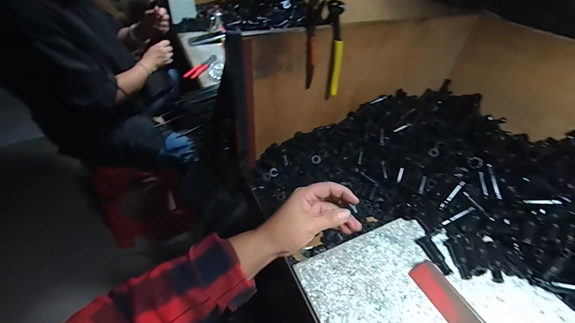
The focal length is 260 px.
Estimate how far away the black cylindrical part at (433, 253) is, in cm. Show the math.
Edge pixels: (420, 237), (450, 273)
Real span across the line of sight: about 7.8 cm
Span in the image = sqrt((450 - 420)^2 + (273 - 237)^2) = 47 px
Distance from the camera = focal length * real span / span in the image = 260 * 7.8 / 47 = 43.1 cm
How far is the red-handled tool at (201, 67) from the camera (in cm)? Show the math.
Edge pixels: (185, 78), (215, 55)
Real span across the line of sight: about 13.9 cm
Span in the image = sqrt((215 - 185)^2 + (78 - 55)^2) = 38 px
Distance from the camera = focal length * real span / span in the image = 260 * 13.9 / 38 = 95.1 cm
